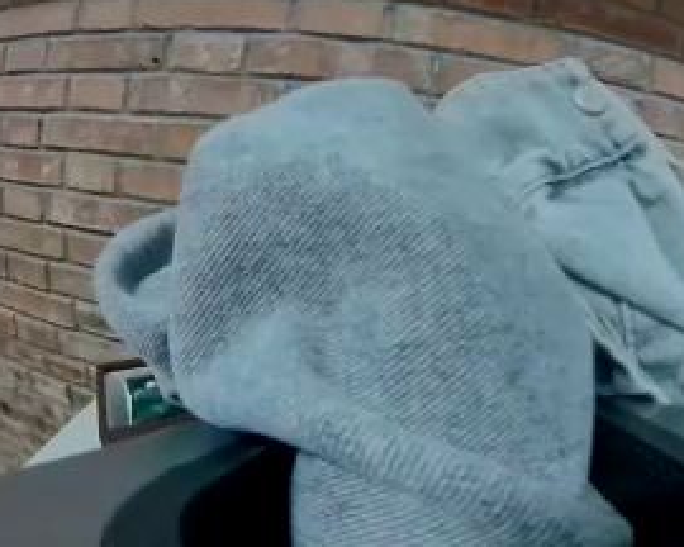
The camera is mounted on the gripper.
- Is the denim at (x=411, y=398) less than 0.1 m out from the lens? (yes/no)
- Yes
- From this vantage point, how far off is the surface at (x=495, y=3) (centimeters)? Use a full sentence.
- The surface at (x=495, y=3) has a depth from the camera of 37.6 cm.
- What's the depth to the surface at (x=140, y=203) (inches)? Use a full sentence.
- The camera sees the surface at (x=140, y=203) at a depth of 21.7 in.
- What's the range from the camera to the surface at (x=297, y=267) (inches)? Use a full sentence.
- From the lens, the surface at (x=297, y=267) is about 2.8 in away.
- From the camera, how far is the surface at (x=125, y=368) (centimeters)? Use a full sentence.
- From the lens, the surface at (x=125, y=368) is about 44.9 cm away.
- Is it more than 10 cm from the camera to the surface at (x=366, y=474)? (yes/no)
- No
